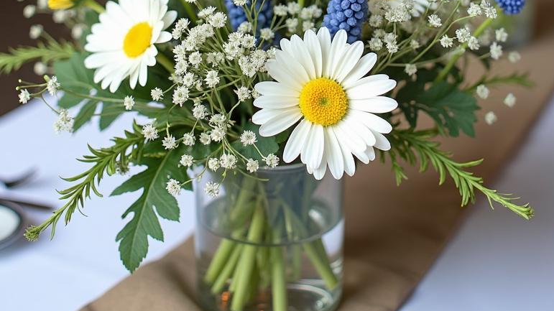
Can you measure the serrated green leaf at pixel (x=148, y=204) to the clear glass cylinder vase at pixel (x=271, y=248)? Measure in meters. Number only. 0.115
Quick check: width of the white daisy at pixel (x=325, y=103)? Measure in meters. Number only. 0.087
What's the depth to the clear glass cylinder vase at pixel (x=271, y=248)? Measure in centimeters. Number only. 96.6
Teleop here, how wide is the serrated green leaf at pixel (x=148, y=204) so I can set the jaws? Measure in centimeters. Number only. 4.2
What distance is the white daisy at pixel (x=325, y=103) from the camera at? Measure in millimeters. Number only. 867
